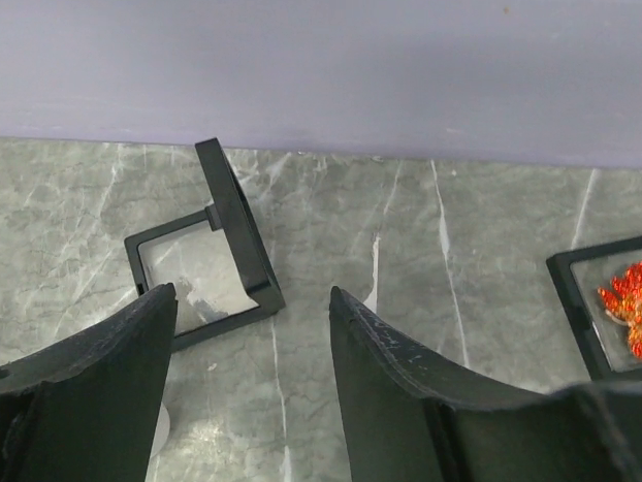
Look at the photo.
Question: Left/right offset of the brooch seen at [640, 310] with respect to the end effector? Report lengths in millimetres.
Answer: For the brooch seen at [640, 310]: 190 mm to the right.

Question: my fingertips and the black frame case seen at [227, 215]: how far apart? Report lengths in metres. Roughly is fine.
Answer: The fingertips are 0.04 m from the black frame case seen at [227, 215].

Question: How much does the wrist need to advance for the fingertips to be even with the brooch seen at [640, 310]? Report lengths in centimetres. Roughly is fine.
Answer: 3 cm more.

